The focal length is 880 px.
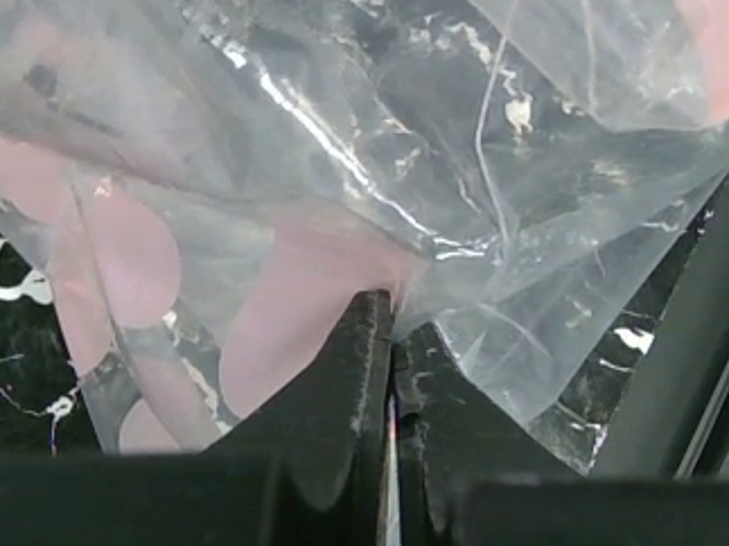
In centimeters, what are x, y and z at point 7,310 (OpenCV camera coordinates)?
(-9.9, 1.0, 25.0)

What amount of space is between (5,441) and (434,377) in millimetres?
178

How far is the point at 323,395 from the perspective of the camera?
101 mm

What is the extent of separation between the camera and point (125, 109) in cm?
14.8

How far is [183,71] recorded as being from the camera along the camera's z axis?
5.89 inches

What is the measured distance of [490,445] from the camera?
86mm

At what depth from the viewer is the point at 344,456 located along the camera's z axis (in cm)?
8.3

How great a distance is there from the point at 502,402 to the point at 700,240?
0.097 m

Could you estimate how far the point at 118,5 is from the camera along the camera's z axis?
0.500 feet

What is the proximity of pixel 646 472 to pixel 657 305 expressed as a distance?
55mm

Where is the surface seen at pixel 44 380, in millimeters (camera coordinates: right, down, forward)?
(-89, 29, 250)

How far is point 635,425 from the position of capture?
11.47 inches

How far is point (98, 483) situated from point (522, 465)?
5.4cm

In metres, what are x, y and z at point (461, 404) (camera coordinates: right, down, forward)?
(0.011, 0.014, 0.097)

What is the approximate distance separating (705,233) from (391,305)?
20.2 centimetres

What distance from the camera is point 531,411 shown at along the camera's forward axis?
0.915ft

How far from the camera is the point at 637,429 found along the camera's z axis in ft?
0.956
